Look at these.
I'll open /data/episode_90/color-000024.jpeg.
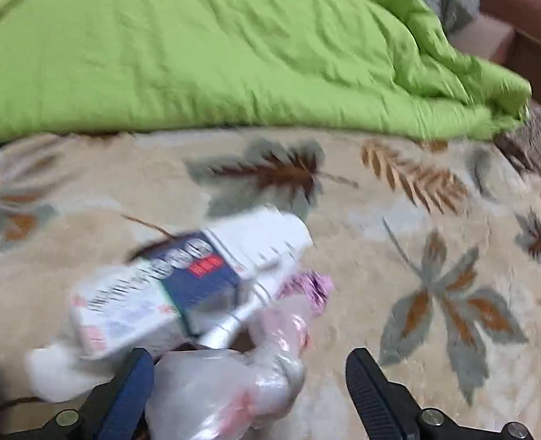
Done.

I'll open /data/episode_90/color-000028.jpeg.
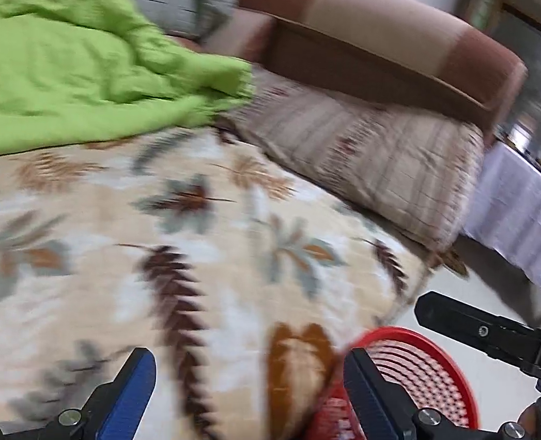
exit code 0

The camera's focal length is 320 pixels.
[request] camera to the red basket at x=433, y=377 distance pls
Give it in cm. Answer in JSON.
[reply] {"value_cm": 35.0}
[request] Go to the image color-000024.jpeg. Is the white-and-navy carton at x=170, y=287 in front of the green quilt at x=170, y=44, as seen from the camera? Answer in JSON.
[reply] {"value": true}
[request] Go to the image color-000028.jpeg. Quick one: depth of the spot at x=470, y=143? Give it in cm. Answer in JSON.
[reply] {"value_cm": 57.4}
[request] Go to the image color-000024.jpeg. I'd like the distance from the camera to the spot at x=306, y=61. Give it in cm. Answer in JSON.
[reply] {"value_cm": 41.4}
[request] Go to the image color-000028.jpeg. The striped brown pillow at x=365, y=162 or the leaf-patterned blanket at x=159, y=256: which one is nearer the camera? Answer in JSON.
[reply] {"value": "leaf-patterned blanket"}
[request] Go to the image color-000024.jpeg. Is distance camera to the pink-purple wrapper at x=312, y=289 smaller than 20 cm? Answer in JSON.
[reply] {"value": true}
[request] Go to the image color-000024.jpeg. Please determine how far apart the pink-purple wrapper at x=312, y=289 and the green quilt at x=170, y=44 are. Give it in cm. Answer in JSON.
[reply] {"value_cm": 31.0}
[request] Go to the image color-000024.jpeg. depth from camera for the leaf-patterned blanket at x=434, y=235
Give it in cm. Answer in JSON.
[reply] {"value_cm": 26.6}
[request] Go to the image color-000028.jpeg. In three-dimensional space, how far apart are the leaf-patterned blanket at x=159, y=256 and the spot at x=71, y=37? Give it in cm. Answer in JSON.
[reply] {"value_cm": 57.8}
